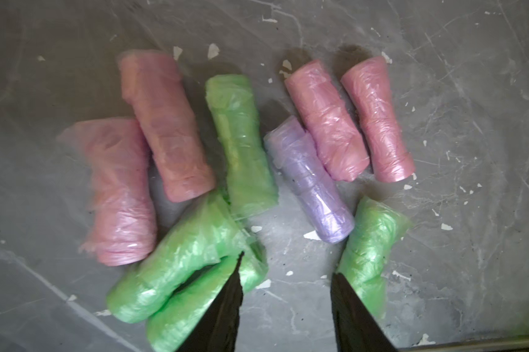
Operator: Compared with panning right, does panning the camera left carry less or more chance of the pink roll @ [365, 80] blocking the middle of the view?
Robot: less
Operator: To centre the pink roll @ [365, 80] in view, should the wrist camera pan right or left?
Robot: right
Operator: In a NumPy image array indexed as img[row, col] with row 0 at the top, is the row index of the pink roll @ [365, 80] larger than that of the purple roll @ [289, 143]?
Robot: no
